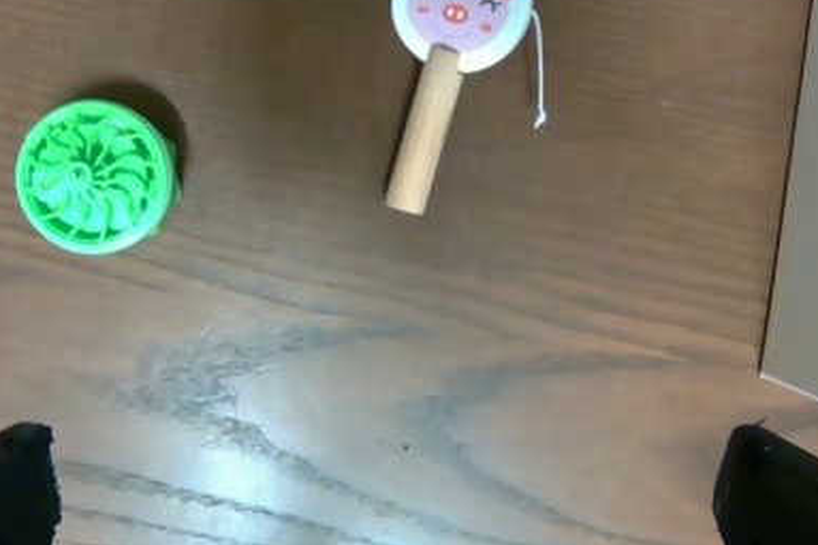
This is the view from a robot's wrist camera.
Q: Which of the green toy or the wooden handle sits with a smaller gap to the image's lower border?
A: the green toy
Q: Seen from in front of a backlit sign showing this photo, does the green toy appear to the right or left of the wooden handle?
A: left
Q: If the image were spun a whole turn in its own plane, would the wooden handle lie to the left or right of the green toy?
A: right
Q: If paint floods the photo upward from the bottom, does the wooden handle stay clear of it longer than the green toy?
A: yes
